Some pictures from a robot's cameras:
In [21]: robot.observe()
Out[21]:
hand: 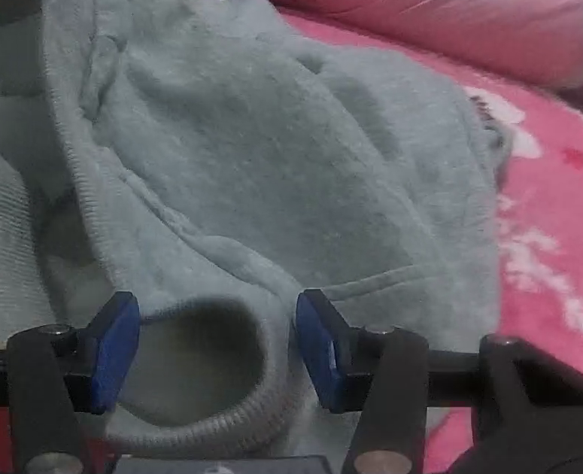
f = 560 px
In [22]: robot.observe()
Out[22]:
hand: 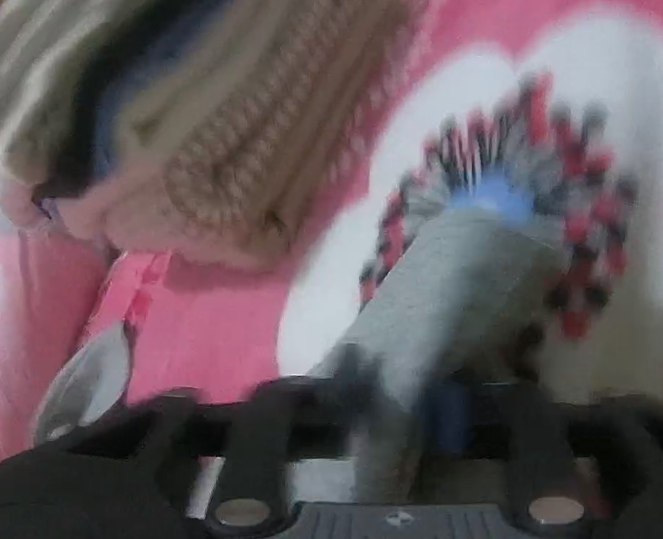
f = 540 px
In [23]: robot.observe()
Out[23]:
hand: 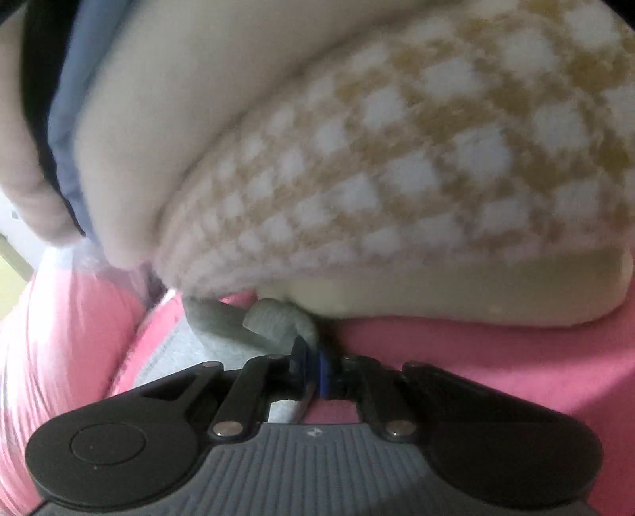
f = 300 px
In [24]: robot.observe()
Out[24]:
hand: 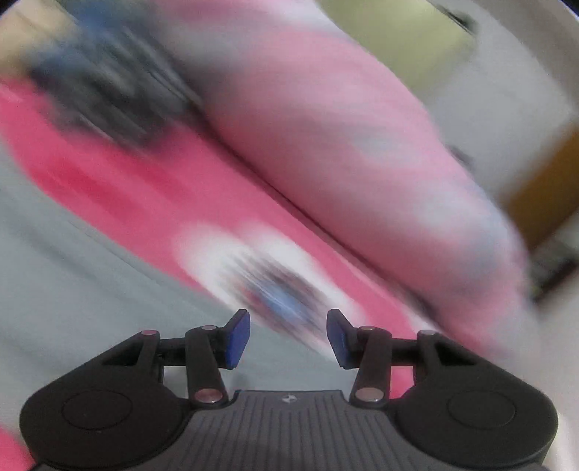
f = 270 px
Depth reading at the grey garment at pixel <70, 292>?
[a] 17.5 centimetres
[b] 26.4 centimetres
a
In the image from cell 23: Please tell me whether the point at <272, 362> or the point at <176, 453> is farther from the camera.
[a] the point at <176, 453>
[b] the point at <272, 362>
b
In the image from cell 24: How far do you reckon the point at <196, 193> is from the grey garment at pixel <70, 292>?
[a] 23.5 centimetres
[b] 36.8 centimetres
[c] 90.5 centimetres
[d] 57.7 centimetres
a
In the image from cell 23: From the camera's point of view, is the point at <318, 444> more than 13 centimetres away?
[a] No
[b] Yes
a
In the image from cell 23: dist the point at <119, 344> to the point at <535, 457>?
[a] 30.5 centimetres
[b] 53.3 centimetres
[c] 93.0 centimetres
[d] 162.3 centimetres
b
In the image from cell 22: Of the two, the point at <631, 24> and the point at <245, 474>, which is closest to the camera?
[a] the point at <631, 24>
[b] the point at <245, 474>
b
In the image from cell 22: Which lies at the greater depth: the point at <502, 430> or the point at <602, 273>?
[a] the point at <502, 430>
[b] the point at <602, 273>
b
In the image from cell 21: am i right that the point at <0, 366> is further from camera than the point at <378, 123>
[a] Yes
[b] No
b
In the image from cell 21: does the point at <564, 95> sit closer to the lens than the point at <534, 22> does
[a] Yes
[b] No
b
